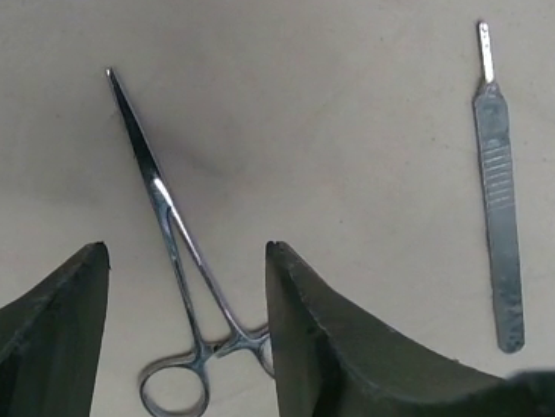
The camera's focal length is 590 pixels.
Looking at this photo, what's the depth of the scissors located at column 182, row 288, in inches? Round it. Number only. 7
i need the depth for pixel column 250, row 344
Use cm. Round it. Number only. 20
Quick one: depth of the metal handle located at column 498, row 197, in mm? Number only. 192
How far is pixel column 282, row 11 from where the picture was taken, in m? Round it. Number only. 0.15
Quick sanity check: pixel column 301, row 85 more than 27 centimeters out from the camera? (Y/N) N
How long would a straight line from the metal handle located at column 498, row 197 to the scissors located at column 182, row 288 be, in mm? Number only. 102
